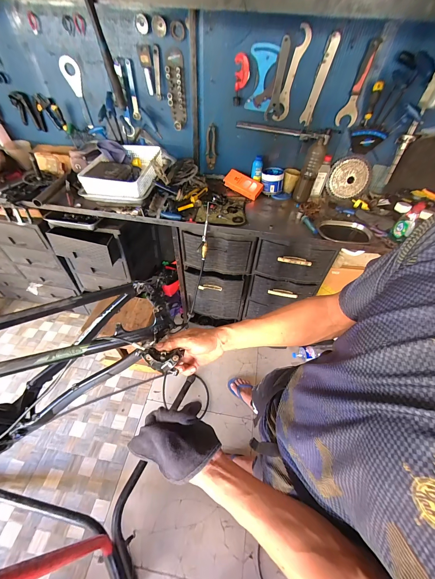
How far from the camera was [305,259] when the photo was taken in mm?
987

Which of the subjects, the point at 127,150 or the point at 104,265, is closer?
the point at 127,150

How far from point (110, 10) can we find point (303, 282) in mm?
1220

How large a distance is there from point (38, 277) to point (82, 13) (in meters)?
1.207

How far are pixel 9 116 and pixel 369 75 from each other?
1.522 metres

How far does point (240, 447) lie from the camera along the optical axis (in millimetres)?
1169

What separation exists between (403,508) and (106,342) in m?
0.437

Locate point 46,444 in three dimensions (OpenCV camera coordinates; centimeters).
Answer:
(-81.3, 73.7, 112.7)

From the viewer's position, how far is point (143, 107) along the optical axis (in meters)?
1.007

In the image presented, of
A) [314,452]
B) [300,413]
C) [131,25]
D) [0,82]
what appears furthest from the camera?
[0,82]

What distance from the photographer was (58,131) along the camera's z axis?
113.5 cm

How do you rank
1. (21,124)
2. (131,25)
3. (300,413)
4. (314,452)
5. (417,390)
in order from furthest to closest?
1. (21,124)
2. (131,25)
3. (300,413)
4. (314,452)
5. (417,390)

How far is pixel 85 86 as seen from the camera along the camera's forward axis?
1005 millimetres

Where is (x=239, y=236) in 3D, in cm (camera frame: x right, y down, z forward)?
(8.8, -21.3, 95.7)

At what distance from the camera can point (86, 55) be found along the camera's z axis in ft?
3.046

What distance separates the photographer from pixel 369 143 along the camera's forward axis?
37.20 inches

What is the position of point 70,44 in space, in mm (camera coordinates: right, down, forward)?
(-564, -939, 908)

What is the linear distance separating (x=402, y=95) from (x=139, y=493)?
70.17 inches

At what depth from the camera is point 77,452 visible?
1125 mm

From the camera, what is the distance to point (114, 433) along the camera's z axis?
118.4cm

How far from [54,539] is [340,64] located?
2067 mm

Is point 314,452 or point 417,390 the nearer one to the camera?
point 417,390

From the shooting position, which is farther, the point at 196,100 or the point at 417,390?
the point at 196,100
